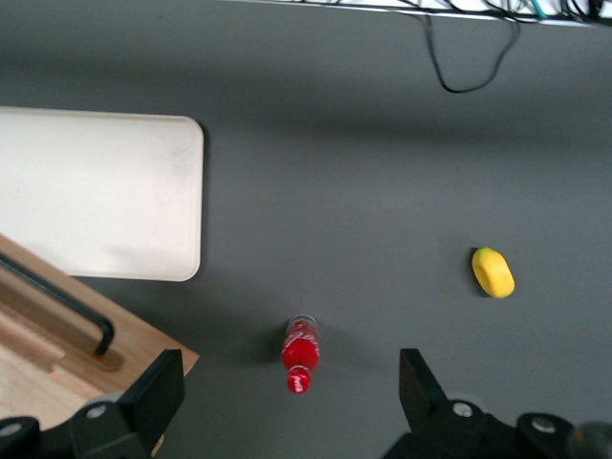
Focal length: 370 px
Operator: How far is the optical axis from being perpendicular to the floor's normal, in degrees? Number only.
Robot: 85
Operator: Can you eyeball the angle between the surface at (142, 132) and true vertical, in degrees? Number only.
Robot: 89
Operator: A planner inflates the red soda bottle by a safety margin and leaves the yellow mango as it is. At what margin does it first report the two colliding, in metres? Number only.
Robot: 0.267
